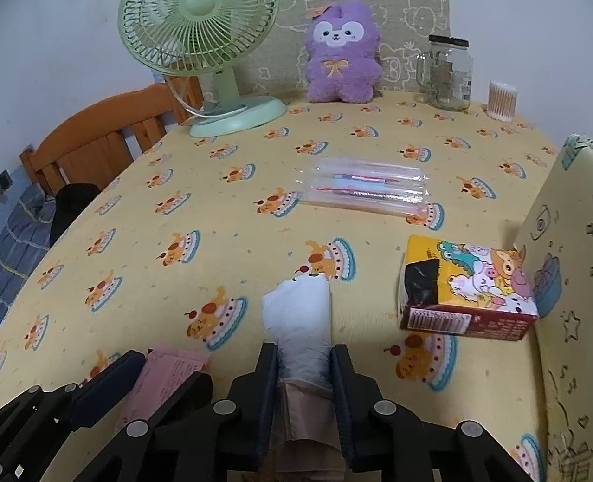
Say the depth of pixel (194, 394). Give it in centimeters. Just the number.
10.7
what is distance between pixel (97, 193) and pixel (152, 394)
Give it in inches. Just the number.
30.7
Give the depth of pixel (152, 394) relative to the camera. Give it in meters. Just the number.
0.118
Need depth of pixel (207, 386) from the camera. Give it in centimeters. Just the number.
12.0
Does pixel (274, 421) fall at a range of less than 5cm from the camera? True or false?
False.
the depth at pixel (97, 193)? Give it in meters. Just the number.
0.674
